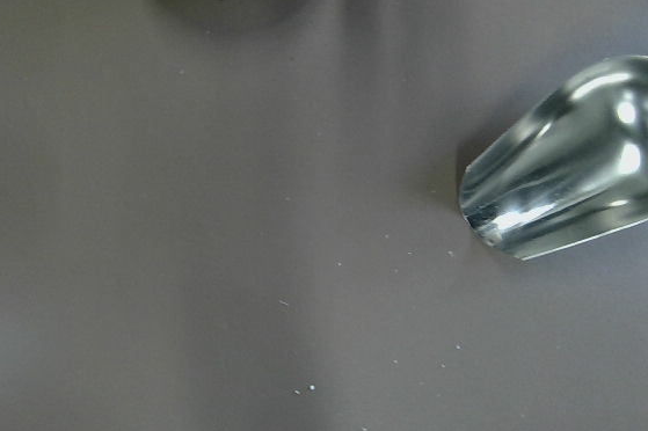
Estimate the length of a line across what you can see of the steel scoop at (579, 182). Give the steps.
Actual size ≈ 9.4 cm
Edge pixels: (550, 95), (598, 237)
Size in pixels = √((598 − 550)² + (237 − 95)²) = 150 px
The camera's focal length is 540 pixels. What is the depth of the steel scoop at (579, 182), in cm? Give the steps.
Distance = focal length × actual size / size in pixels = 540 × 9.4 / 150 = 33.8 cm
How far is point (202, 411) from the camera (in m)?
0.37
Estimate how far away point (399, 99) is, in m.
0.36
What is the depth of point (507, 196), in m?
0.34
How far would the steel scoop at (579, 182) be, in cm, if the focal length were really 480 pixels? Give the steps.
Distance = focal length × actual size / size in pixels = 480 × 9.4 / 150 = 30.1 cm
